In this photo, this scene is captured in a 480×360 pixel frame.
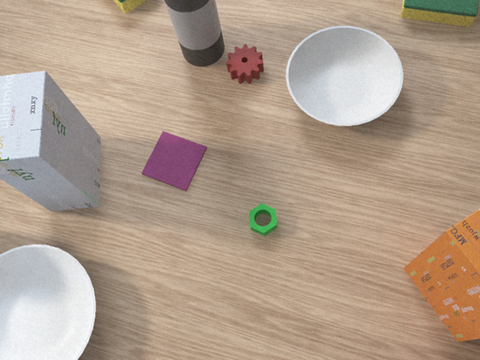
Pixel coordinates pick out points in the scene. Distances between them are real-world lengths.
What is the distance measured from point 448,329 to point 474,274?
167 millimetres

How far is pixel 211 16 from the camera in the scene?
0.619 metres

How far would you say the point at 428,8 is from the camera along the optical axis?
0.667 m

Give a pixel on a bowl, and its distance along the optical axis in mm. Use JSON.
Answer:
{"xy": [344, 76], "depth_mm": 670}

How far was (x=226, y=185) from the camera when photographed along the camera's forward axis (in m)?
0.637

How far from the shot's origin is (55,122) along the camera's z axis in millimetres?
537

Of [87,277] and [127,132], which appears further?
[127,132]

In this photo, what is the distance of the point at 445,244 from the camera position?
0.437 m

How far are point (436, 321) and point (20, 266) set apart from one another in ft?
1.589

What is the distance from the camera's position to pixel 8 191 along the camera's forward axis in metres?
0.663

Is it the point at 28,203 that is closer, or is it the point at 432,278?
the point at 432,278

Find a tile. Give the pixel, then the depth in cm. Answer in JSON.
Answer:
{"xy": [174, 160], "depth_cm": 65.1}

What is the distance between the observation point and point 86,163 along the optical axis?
614 millimetres

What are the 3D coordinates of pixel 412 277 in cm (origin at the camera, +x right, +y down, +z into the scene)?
(19.3, 10.9, 56.6)

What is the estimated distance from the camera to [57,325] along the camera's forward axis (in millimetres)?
592

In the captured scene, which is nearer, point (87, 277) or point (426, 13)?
point (87, 277)

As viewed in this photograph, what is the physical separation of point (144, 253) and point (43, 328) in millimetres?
143

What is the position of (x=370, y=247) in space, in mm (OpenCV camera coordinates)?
(152, 79, 593)

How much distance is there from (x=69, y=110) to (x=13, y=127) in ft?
0.276
